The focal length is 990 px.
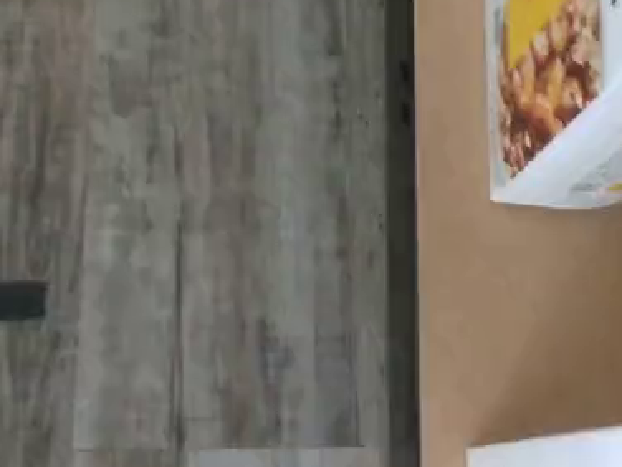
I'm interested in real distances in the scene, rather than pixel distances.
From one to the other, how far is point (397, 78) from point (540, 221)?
0.13 m

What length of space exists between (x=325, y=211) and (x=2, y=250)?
0.16 m

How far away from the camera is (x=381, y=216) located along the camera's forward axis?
0.51m

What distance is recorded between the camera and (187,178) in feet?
1.66

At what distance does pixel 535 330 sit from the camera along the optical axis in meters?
0.42

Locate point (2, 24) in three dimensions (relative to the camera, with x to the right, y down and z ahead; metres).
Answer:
(-0.159, -0.108, 0.518)

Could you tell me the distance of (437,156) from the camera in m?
0.44

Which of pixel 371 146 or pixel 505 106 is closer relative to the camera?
pixel 505 106

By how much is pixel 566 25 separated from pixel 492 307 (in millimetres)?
134

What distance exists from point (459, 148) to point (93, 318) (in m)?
0.19

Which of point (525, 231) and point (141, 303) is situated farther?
point (141, 303)

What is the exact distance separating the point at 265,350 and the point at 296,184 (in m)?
0.09

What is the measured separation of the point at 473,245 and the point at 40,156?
222mm

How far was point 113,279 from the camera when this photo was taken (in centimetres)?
48.8

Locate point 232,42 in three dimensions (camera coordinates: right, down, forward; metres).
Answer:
(-0.041, -0.101, 0.526)

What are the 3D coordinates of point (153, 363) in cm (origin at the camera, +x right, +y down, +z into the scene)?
(-7.6, 6.2, 47.9)

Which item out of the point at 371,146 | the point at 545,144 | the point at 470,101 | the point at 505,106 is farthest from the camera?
the point at 371,146

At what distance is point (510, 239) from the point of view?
434 mm

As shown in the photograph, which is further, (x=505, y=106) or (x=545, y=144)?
(x=505, y=106)

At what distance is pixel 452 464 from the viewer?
40.9cm

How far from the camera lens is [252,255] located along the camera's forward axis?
1.633 ft

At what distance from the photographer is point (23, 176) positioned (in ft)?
1.63

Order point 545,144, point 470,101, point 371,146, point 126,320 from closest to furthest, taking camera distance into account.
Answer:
point 545,144 < point 470,101 < point 126,320 < point 371,146
